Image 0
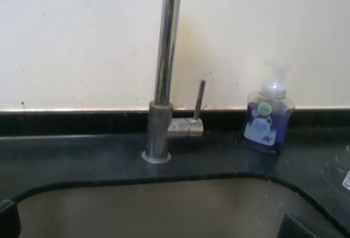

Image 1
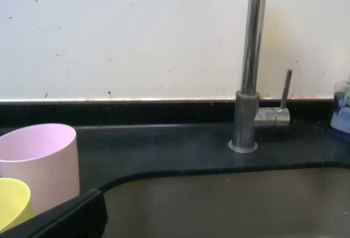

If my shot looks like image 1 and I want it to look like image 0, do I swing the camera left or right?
right
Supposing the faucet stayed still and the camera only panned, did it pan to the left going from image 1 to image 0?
no
